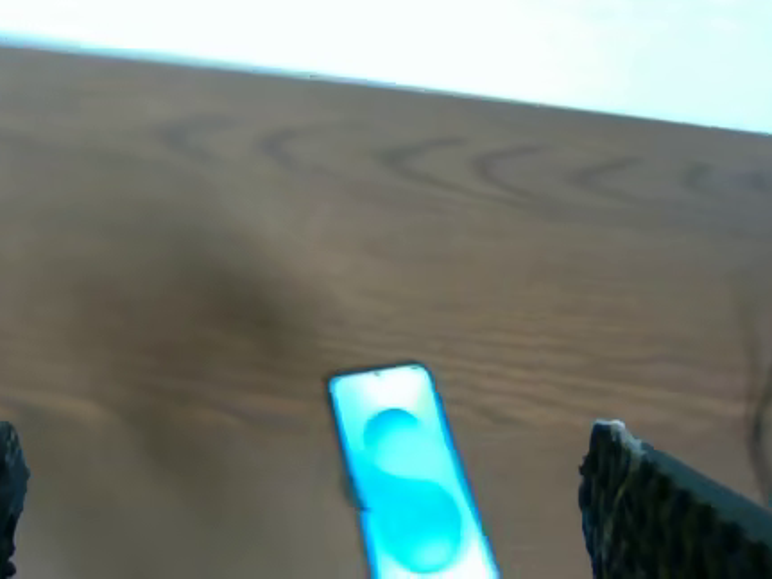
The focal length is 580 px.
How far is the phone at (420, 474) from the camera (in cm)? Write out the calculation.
Real span ≈ 7.4 cm
Opposite edges: (354, 491), (462, 464)
Apparent span = √((462 - 354)² + (491 - 464)²) = 111 px
Distance from the camera = focal length × real span / apparent span = 580 × 7.4 / 111 = 38.7 cm
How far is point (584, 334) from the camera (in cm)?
47.0
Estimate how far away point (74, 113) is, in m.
0.495
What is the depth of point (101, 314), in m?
0.399
